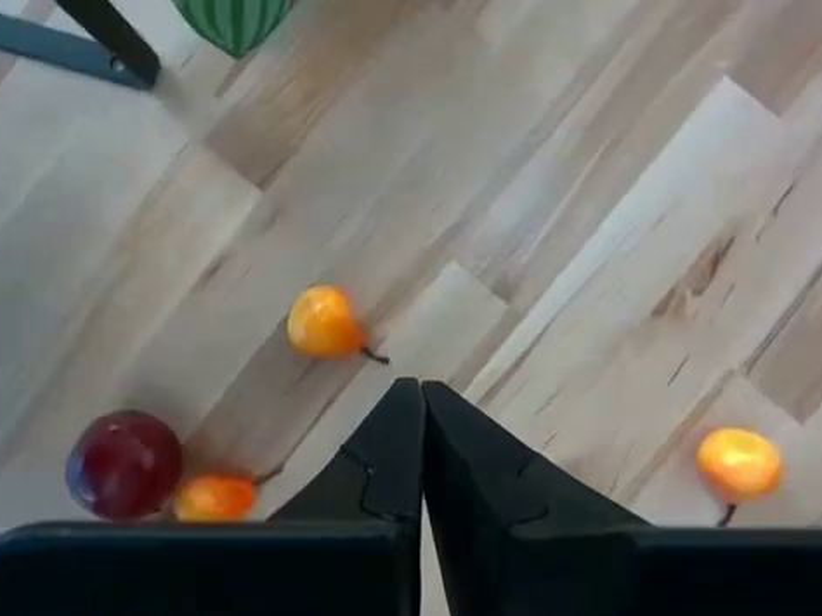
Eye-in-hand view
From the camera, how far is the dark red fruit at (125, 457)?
About 23.5 cm.
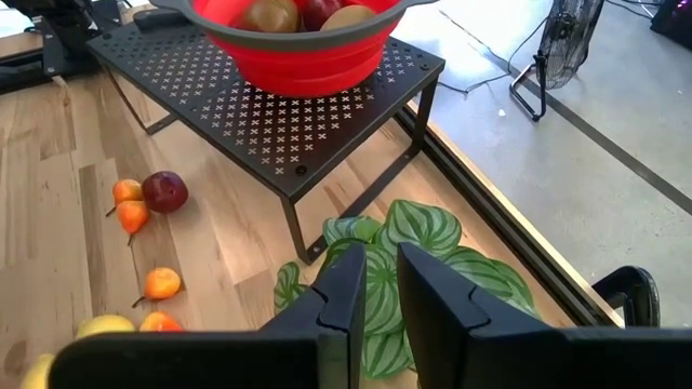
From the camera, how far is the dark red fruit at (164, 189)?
About 38.3 cm.
